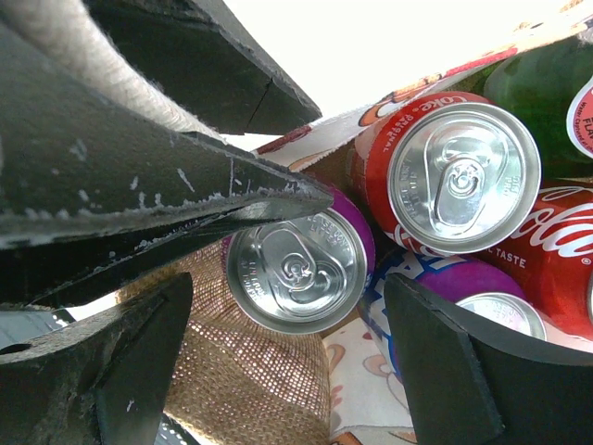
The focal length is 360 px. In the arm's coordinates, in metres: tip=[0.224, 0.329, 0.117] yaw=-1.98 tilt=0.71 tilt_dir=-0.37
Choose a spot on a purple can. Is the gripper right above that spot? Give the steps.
Purple can: at (461, 278)
Spot straight below the gripper: (287, 274)
Gap right in the image ~ 0.066 m
Gap up in the image ~ 0.002 m
Image right, in the arm's axes = (cos(yaw), sin(yaw)) = (cos(-1.98), sin(-1.98)) = (-0.398, -0.917)
Image up, in the arm's axes = (-sin(yaw), cos(yaw)) = (0.917, -0.398)
Move = gap right * image right + gap up * image up = 0.066 * (-0.398, -0.917) + 0.002 * (0.917, -0.398) = (-0.024, -0.061) m
Target = tip + move = (0.224, 0.329) + (-0.024, -0.061) = (0.200, 0.268) m
Length of the move = sqrt((-0.024)**2 + (-0.061)**2) = 0.066 m
Lined up (within 0.02 m)? 0.066 >= 0.02, so no
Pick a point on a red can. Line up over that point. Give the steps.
Red can: at (547, 255)
Spot straight below the gripper: (287, 274)
Gap right in the image ~ 0.098 m
Gap up in the image ~ 0.011 m
Image right, in the arm's axes = (cos(yaw), sin(yaw)) = (cos(-1.98), sin(-1.98)) = (-0.398, -0.917)
Image up, in the arm's axes = (-sin(yaw), cos(yaw)) = (0.917, -0.398)
Move = gap right * image right + gap up * image up = 0.098 * (-0.398, -0.917) + 0.011 * (0.917, -0.398) = (-0.029, -0.094) m
Target = tip + move = (0.224, 0.329) + (-0.029, -0.094) = (0.195, 0.235) m
Length of the move = sqrt((-0.029)**2 + (-0.094)**2) = 0.098 m
Lined up before moving (within 0.02 m)? 0.098 >= 0.02, so no
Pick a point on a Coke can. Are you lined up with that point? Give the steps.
Coke can: at (446, 175)
Spot straight below the gripper: (287, 274)
Gap right in the image ~ 0.056 m
Gap up in the image ~ 0.041 m
Image right, in the arm's axes = (cos(yaw), sin(yaw)) = (cos(-1.98), sin(-1.98)) = (-0.398, -0.917)
Image up, in the arm's axes = (-sin(yaw), cos(yaw)) = (0.917, -0.398)
Move = gap right * image right + gap up * image up = 0.056 * (-0.398, -0.917) + 0.041 * (0.917, -0.398) = (0.015, -0.068) m
Target = tip + move = (0.224, 0.329) + (0.015, -0.068) = (0.239, 0.261) m
Length of the move = sqrt(0.015**2 + (-0.068)**2) = 0.070 m
Lined up (within 0.02 m)? 0.070 >= 0.02, so no
